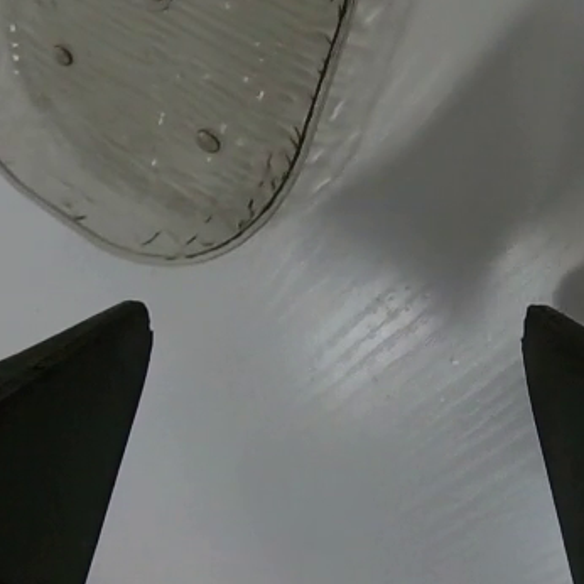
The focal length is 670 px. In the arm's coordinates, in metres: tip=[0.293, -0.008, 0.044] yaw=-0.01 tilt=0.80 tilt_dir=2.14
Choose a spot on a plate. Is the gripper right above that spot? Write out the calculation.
Plate: at (151, 21)
Spot straight below the gripper: (396, 283)
Error right in the picture ≈ -0.080 m
Error up in the picture ≈ 0.069 m
Picture right, in the arm's axes = (cos(yaw), sin(yaw)) = (cos(-0.01), sin(-0.01)) = (1.000, -0.010)
Picture up, in the arm's axes = (-sin(yaw), cos(yaw)) = (0.010, 1.000)
Move = error right × picture right + error up × picture up = -0.080 × (1.000, -0.010) + 0.069 × (0.010, 1.000) = (-0.079, 0.070) m
Target = tip + move = (0.293, -0.008) + (-0.079, 0.070) = (0.214, 0.062) m
Length of the move = √((-0.079)² + 0.070²) = 0.106 m
Lined up (within 0.02 m)? 0.106 ≥ 0.02, so no
